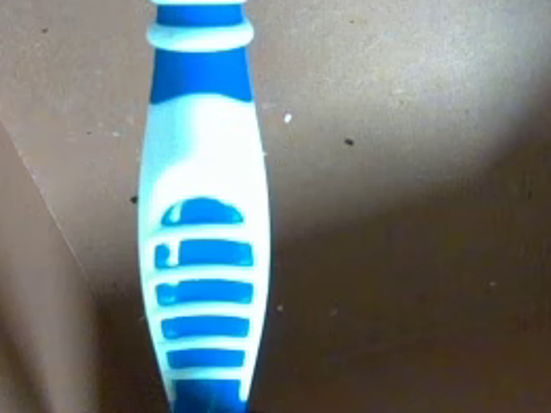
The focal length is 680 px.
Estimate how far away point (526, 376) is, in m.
0.178
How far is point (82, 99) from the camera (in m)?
0.166
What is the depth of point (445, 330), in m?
0.198
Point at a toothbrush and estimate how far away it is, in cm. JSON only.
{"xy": [204, 227], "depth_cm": 7.8}
